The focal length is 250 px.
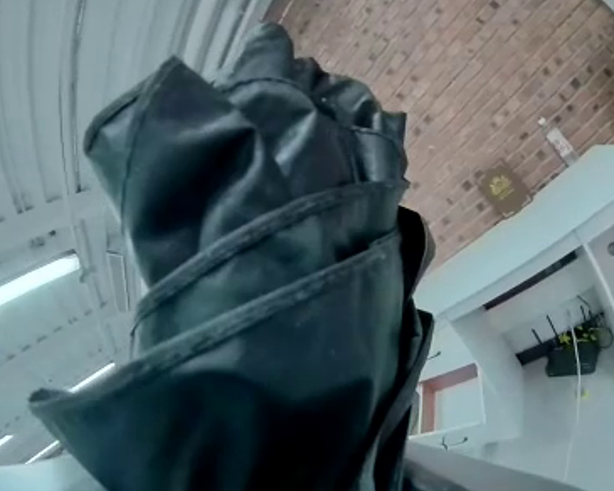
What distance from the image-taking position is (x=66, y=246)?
5.691 ft

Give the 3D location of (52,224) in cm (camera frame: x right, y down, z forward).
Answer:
(-196.5, -29.6, 145.8)

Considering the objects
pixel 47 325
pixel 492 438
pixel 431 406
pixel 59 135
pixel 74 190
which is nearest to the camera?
pixel 492 438

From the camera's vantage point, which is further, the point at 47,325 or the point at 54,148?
the point at 47,325

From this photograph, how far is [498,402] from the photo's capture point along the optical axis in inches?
31.40

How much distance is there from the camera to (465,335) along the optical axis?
0.887 meters

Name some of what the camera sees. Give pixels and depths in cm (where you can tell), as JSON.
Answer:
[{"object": "umbrella", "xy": [269, 279]}, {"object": "open drawer", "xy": [451, 401], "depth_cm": 95.3}]

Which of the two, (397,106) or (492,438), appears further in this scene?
(397,106)

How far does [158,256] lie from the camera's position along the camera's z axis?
6.5cm

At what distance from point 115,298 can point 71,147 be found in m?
2.072

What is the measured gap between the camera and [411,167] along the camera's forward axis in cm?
134.6

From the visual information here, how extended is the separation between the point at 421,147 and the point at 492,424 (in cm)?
131.1

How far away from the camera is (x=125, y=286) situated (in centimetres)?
251.1

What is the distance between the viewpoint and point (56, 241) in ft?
5.360

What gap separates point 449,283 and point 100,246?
9.789 ft

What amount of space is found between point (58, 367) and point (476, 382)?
513.1cm

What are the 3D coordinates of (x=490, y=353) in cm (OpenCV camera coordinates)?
(82.9, 42.7, 94.4)

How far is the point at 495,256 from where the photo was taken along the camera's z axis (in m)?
0.888
